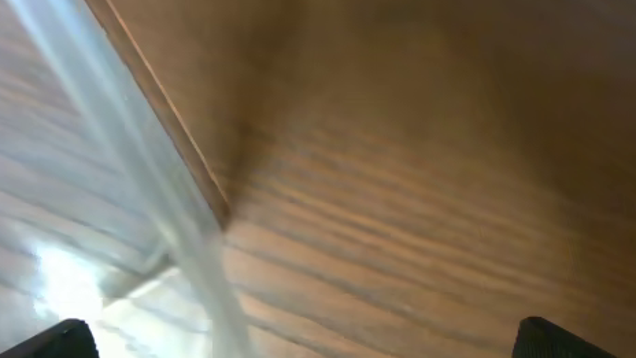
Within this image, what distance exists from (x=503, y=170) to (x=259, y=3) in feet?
0.401

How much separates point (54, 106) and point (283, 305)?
4.71 inches

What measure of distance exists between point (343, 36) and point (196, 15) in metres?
0.057

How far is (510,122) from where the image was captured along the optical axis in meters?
0.192

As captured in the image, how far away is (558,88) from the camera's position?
0.636ft

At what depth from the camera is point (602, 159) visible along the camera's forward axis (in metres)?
0.201

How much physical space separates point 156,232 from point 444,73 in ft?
0.437

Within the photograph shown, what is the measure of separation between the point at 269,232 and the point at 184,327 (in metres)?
0.053

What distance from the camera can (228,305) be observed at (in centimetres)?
18.3

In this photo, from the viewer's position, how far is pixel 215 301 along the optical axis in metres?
0.182

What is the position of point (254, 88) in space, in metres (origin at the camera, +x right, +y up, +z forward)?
(-0.025, 0.035, 0.174)

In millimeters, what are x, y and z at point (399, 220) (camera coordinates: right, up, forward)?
(34, -17, 190)

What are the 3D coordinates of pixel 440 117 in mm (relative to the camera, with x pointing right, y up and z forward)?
(50, 25, 187)

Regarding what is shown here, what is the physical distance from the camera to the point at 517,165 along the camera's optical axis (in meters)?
0.195

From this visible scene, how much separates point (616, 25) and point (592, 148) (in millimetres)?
52

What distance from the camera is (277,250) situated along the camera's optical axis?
0.183 meters

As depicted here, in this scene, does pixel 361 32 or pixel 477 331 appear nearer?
pixel 361 32

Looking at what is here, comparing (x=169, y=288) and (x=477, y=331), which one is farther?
(x=477, y=331)

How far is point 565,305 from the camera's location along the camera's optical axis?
0.207 metres

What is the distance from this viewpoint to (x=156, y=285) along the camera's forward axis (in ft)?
0.582

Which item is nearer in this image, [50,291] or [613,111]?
[50,291]
